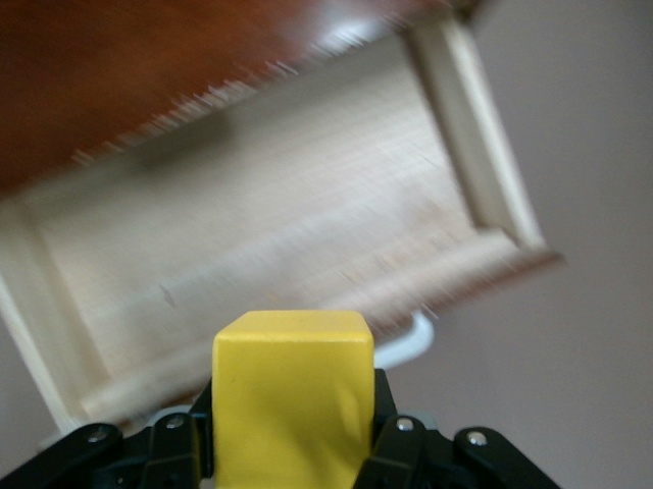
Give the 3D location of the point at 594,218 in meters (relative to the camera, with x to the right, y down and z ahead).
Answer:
(0.278, -0.029, 0.409)

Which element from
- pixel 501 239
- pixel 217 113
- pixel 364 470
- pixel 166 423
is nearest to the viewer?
pixel 364 470

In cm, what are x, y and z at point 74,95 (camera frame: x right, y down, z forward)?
(-12.7, -7.6, 19.5)

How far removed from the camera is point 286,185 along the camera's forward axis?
0.937 feet

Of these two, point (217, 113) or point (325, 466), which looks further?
point (217, 113)

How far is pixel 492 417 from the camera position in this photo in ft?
1.363

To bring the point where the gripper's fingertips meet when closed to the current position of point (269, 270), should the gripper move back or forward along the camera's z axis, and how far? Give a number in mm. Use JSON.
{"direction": "forward", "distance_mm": 126}

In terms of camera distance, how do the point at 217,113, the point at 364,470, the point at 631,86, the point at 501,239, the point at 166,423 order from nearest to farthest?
the point at 364,470
the point at 166,423
the point at 501,239
the point at 217,113
the point at 631,86

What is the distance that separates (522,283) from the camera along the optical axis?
16.20 inches

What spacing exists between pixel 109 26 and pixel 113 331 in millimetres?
205

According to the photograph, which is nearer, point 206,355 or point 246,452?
point 246,452

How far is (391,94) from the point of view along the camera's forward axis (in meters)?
0.281

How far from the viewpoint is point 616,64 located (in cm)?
40.5

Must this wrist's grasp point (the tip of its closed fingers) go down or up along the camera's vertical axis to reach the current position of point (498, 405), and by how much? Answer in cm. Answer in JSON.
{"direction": "down", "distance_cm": 11.0}

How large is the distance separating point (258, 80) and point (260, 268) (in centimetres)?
13.7

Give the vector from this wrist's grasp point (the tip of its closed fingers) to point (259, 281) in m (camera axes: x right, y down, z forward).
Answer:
(-0.040, -0.034, 0.127)

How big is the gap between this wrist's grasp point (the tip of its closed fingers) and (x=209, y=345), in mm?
143

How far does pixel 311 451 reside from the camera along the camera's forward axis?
0.383 ft

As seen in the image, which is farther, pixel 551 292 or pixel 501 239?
pixel 551 292

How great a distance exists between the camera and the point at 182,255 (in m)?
0.288

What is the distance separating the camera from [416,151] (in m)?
0.285

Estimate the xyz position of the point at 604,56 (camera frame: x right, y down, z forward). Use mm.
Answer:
(285, -196, 404)

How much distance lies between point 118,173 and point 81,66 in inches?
3.89

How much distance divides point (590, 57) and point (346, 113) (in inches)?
11.91

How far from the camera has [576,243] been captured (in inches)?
16.15

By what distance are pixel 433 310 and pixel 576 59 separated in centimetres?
35.2

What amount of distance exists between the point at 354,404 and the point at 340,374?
0.033 ft
